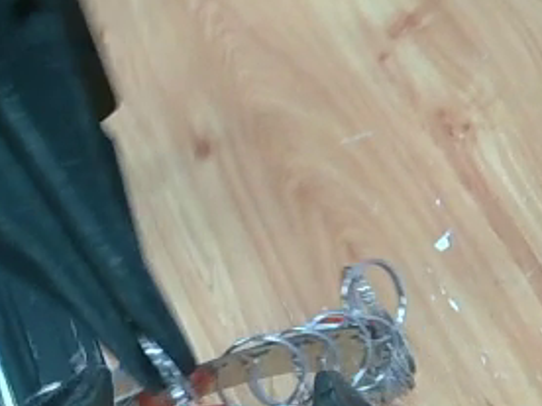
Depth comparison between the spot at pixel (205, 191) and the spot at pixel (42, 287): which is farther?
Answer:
the spot at pixel (205, 191)
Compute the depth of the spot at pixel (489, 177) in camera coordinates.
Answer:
50.5 centimeters
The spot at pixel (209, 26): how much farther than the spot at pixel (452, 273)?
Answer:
9.9 centimeters
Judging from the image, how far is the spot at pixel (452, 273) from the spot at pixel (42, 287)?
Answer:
34.0 centimeters
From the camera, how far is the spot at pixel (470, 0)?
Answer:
56.6 centimeters
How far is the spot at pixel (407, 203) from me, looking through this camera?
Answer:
50.2 centimeters
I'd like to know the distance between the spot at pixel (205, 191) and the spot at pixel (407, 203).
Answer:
13.4 centimeters
